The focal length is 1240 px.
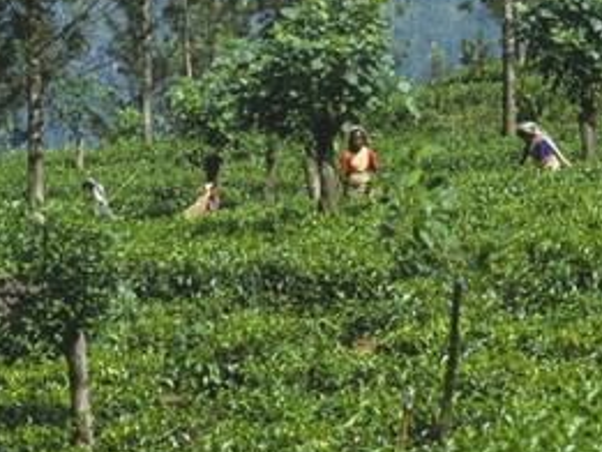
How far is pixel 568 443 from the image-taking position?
21.9 feet

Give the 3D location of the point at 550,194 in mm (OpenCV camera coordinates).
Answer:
(3999, -513, 20359)

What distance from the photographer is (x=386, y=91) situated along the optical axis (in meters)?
21.6

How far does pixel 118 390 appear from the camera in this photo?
47.9 ft

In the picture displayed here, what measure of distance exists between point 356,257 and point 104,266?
5412 mm

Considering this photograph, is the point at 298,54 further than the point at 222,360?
Yes

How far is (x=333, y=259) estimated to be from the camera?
17922mm

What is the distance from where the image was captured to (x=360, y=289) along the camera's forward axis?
17155 millimetres

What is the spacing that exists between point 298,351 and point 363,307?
1.69 m

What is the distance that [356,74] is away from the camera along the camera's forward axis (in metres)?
21.1

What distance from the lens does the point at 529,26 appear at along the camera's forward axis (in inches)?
1047

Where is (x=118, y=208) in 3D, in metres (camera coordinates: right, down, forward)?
(-4.81, -0.45, 32.42)

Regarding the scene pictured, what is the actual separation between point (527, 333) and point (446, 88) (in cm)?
3238

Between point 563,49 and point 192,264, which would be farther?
point 563,49

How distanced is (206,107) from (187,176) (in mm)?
7335

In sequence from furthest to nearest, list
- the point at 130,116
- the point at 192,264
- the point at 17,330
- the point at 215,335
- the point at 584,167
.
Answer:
the point at 130,116
the point at 584,167
the point at 192,264
the point at 215,335
the point at 17,330

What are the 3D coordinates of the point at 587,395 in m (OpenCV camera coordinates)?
(1.86, 1.10, 8.35)

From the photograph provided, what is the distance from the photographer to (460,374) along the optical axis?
517 inches

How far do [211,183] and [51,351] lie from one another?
11.3 m

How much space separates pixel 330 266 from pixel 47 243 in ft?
18.2

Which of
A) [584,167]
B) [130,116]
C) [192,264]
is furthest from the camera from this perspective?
[130,116]

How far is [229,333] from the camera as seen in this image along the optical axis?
52.2 ft
